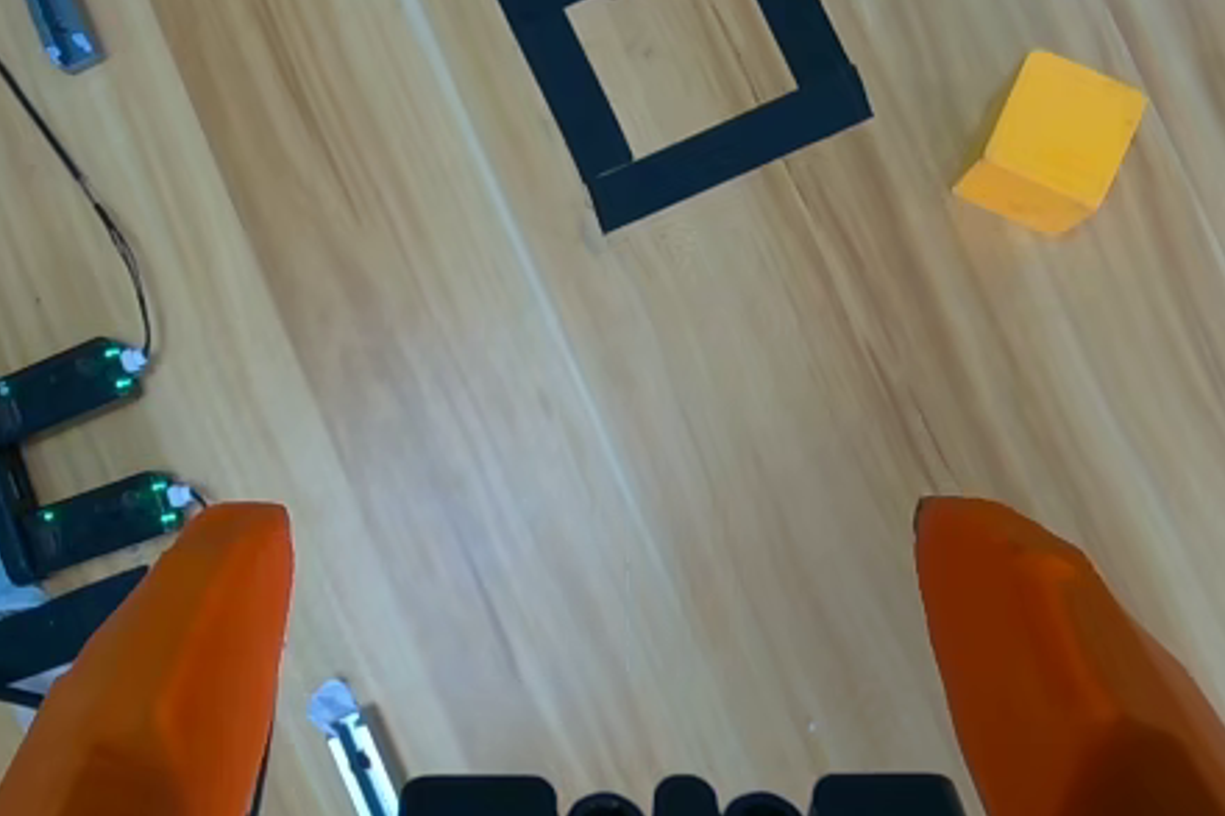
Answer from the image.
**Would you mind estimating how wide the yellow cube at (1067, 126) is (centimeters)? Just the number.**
3.9

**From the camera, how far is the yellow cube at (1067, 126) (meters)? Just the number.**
0.333

